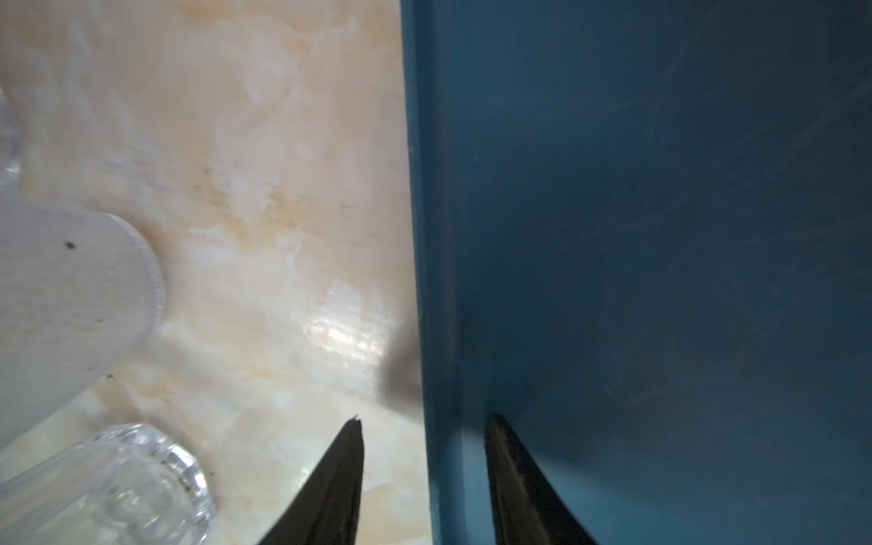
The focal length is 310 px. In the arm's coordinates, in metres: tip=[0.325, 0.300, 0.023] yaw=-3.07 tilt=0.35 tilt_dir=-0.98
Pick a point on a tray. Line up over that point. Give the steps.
Tray: at (661, 235)
Spot straight below the gripper: (430, 423)
Gap right in the image: about 0.060 m
Gap up in the image: about 0.059 m
Image right, in the arm's axes = (cos(yaw), sin(yaw)) = (cos(-3.07), sin(-3.07)) = (-0.997, -0.072)
Image up, in the arm's axes = (-sin(yaw), cos(yaw)) = (0.072, -0.997)
Move = gap right * image right + gap up * image up = 0.060 * (-0.997, -0.072) + 0.059 * (0.072, -0.997) = (-0.056, -0.063) m
New position = tip + move = (0.325, 0.300) + (-0.056, -0.063) = (0.269, 0.237) m
Length of the move = sqrt((-0.056)^2 + (-0.063)^2) = 0.084 m
Already lined up (within 0.02 m)? 0.084 >= 0.02, so no
